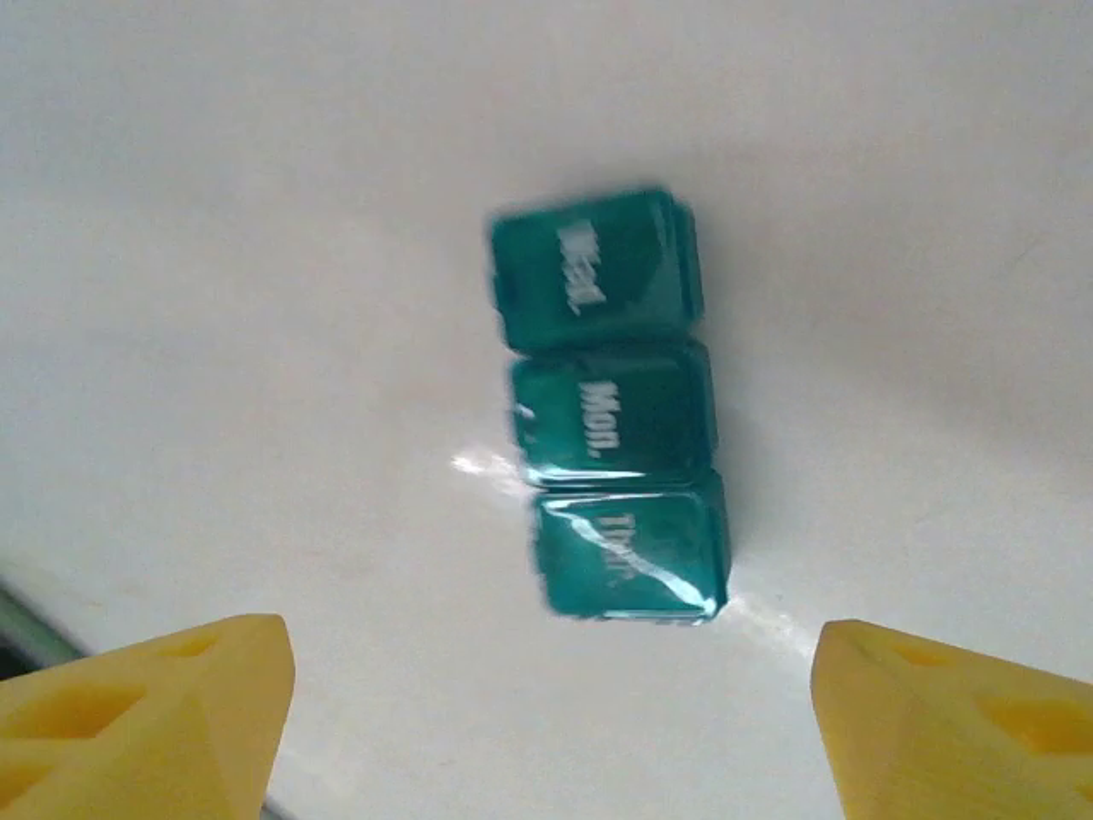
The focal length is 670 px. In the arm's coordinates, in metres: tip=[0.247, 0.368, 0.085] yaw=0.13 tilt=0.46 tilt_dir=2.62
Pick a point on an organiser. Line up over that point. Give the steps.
Organiser: pixel (617, 402)
Going straight down, the gripper lands at: (636, 536)
Gap right in the image ≈ -0.004 m
Gap up in the image ≈ 0.028 m
Image right, in the arm's axes = (cos(yaw), sin(yaw)) = (cos(0.13), sin(0.13)) = (0.992, 0.130)
Image up, in the arm's axes = (-sin(yaw), cos(yaw)) = (-0.130, 0.992)
Move = gap right × image right + gap up × image up = -0.004 × (0.992, 0.130) + 0.028 × (-0.130, 0.992) = (-0.008, 0.027) m
New position = tip + move = (0.247, 0.368) + (-0.008, 0.027) = (0.239, 0.395) m
Length of the move = √((-0.008)² + 0.027²) = 0.028 m
Lined up to begin with (within 0.02 m)? 0.028 ≥ 0.02, so no
